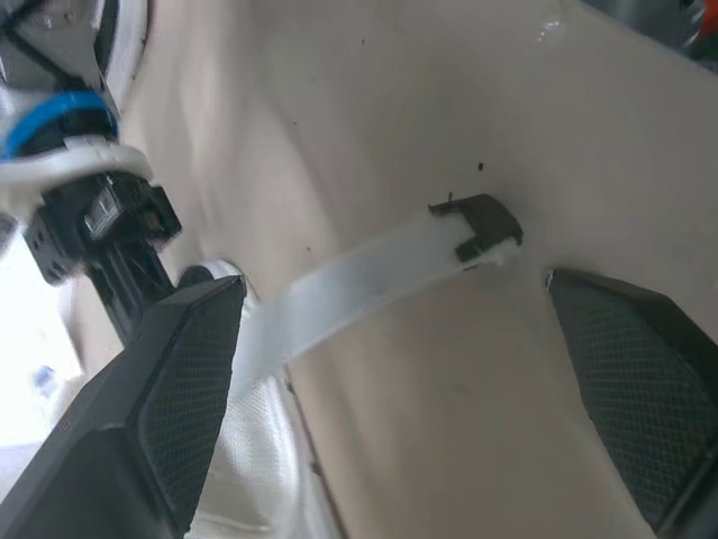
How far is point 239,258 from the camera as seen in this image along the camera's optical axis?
257 mm

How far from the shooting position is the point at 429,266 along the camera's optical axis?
11.4 cm

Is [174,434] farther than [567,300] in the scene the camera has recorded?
No

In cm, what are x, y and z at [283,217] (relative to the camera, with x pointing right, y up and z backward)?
(-3.8, 2.7, -22.4)

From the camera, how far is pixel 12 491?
5.1 cm

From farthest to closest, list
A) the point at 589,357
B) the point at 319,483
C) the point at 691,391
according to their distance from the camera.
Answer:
the point at 319,483 > the point at 589,357 > the point at 691,391

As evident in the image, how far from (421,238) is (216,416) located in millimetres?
66

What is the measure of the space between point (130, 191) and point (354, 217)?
9.5cm

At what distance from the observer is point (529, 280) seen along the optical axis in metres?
0.113

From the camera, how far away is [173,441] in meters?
0.064

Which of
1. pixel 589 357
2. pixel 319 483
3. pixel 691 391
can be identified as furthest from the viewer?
pixel 319 483

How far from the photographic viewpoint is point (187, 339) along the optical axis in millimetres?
69

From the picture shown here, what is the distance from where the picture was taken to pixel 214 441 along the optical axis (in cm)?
8.0

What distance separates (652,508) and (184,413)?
0.242 feet

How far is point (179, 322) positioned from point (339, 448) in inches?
5.05

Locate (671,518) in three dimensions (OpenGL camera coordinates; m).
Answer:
(0.046, -0.037, -0.064)

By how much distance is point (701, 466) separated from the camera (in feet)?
0.197

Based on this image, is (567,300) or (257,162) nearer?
(567,300)

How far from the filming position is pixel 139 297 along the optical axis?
194 millimetres

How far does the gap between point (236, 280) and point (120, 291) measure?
0.409 ft

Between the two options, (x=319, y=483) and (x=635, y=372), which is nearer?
(x=635, y=372)

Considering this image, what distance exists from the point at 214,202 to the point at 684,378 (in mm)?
274

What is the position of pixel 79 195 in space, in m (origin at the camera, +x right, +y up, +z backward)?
(-0.119, 0.031, -0.186)
